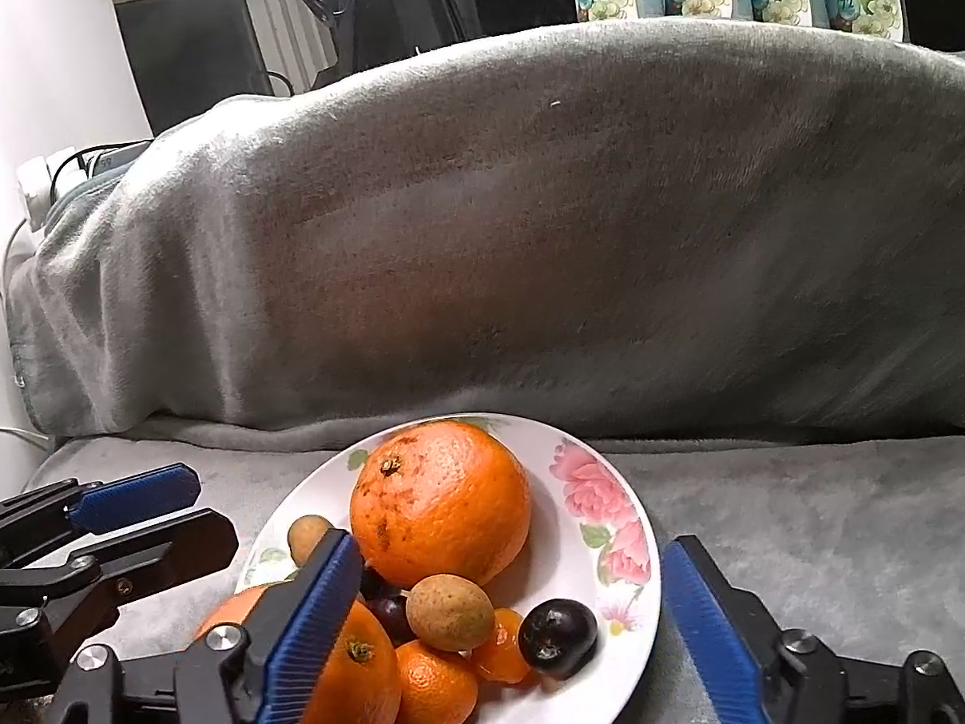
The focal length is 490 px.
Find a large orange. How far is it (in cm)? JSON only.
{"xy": [439, 499], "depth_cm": 16.8}
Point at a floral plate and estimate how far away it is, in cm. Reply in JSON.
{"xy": [590, 550], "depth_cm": 18.5}
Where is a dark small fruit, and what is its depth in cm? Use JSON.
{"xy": [559, 633], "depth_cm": 14.6}
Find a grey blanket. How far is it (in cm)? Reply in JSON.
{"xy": [887, 546], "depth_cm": 16.0}
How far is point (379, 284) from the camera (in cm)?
21.1
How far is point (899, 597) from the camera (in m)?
0.143
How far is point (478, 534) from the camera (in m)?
0.169
